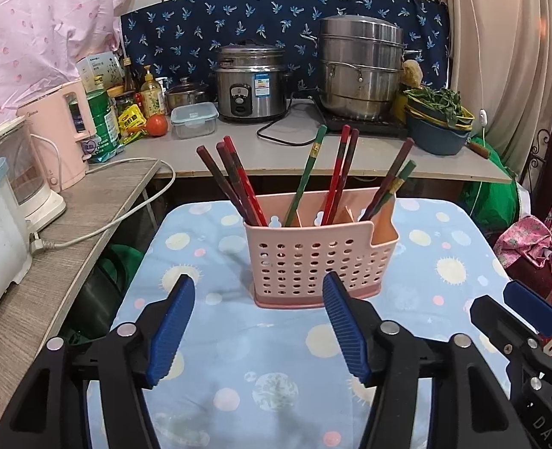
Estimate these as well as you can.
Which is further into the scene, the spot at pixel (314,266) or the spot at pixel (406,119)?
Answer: The spot at pixel (406,119).
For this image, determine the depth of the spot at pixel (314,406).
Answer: 24.4 cm.
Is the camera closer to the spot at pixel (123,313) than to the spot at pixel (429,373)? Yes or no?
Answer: No.
